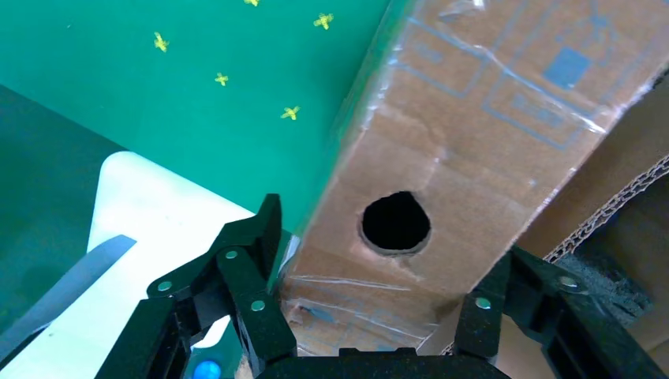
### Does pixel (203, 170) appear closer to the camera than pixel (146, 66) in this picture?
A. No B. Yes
A

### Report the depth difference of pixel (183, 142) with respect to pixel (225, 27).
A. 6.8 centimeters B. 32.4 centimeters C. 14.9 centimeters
A

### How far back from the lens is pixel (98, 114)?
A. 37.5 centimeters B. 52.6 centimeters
A

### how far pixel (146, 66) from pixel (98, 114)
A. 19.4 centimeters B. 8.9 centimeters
B

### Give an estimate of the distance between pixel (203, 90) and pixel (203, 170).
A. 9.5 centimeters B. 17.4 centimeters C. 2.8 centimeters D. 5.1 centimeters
A

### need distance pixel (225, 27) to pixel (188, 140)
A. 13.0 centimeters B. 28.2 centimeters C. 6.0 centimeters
A

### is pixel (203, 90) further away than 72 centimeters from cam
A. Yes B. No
B

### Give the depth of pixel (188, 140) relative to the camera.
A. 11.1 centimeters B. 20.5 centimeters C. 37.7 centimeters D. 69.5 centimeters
C

